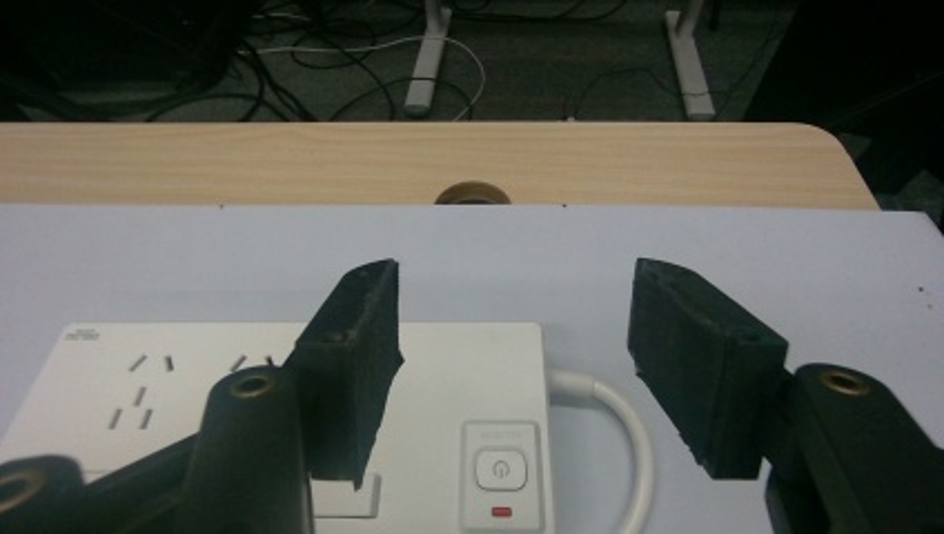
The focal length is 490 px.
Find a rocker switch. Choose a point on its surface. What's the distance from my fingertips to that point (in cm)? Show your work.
Where the fingertips would meet: pixel (509, 294), depth ≈ 11.2 cm
Rocker switch: pixel (499, 472), depth ≈ 17.2 cm
Ahead = object depth − fingertip depth = 17.2 − 11.2 = 6.0 cm
Right of the fingertips ≈ 0.1 cm
Down from the fingertips ≈ 6.7 cm
Distance = √(ahead² + right² + down²) = √(6.0² + 0.1² + 6.7²) = 9.0 cm
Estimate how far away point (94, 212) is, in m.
0.29
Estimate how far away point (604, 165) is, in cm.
32.4
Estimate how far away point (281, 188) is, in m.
0.32
